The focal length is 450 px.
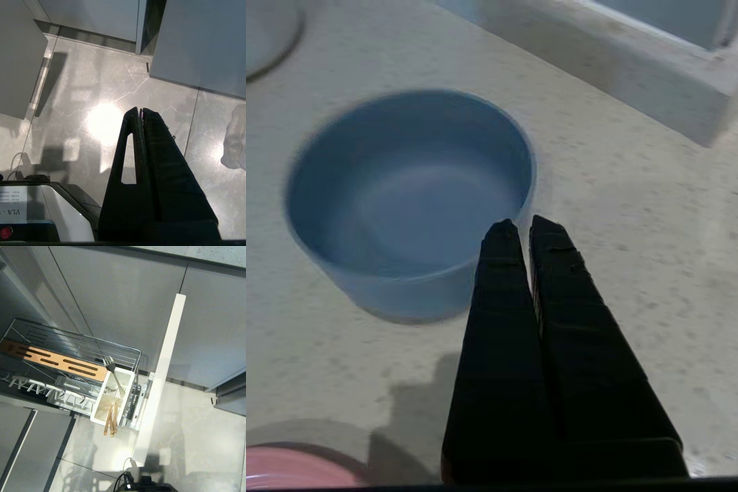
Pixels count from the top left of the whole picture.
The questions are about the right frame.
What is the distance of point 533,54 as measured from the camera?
312 millimetres

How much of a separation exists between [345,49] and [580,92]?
0.201 metres

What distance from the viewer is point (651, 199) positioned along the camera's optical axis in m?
0.244

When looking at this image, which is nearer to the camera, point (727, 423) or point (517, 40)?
point (727, 423)

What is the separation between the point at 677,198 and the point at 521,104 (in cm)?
11.7

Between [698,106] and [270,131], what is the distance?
29.3 centimetres

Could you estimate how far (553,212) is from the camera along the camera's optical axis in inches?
9.84

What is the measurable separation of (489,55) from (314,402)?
0.836 feet

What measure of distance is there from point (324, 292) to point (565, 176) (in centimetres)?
15.5

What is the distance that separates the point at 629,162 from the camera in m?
0.255

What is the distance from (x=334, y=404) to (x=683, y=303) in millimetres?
184

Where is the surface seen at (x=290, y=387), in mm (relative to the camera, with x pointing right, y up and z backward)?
(-109, -76, -235)

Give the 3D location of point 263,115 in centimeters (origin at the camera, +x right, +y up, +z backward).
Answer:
(-17.8, 10.1, -34.2)

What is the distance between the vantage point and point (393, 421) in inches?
8.54

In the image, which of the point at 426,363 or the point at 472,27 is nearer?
the point at 426,363

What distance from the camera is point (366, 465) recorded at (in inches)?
8.27

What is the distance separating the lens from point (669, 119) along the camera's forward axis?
258 millimetres

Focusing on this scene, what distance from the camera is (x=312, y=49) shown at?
0.366 m

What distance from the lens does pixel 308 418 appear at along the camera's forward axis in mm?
226

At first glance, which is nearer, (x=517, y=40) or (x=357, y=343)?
(x=357, y=343)

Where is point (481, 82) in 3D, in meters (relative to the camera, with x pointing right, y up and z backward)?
(-0.008, 0.113, -0.310)
